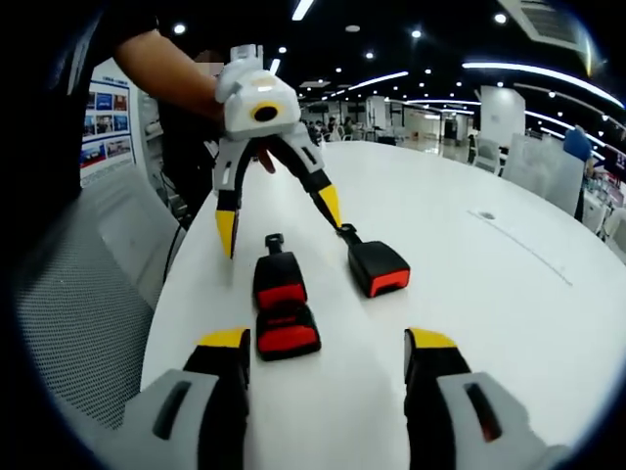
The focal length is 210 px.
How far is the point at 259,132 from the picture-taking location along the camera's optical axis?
0.587ft

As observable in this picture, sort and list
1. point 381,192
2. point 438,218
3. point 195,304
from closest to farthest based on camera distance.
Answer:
point 195,304 → point 438,218 → point 381,192

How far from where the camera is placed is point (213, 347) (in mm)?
78

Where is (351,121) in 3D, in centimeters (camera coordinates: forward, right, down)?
(516.6, 88.6, -337.6)

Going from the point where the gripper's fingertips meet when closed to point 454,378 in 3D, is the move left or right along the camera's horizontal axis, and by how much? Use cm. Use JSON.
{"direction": "right", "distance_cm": 4.8}

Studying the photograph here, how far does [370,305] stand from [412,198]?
0.318 m

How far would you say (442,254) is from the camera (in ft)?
0.808

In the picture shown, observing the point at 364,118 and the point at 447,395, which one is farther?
the point at 364,118

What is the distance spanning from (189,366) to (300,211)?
345mm

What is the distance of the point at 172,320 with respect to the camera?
0.569ft

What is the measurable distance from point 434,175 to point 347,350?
0.642 meters

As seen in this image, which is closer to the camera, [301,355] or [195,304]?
[301,355]

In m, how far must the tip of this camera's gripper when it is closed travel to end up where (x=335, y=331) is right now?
0.047

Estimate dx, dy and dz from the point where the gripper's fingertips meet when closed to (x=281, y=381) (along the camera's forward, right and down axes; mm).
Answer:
(4, -34, 45)

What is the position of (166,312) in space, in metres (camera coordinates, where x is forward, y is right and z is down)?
(0.182, -0.179, 0.084)

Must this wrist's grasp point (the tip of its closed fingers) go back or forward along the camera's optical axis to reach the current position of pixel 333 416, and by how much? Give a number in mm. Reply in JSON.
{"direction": "back", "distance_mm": 22}

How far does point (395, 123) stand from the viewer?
5.164 m

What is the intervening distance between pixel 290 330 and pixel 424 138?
6.428m

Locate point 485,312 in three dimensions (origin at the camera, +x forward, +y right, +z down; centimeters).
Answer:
(15.6, 17.3, 7.6)

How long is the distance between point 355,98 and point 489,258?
21.939 ft

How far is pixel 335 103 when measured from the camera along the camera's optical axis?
5.347 meters

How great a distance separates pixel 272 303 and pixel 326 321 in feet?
0.168

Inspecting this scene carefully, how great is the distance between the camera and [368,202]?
406 millimetres

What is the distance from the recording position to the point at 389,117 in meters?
5.138

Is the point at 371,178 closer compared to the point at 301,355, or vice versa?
the point at 301,355

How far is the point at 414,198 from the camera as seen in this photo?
41.9 centimetres

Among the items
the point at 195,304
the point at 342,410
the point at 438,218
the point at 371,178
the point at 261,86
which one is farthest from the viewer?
the point at 371,178
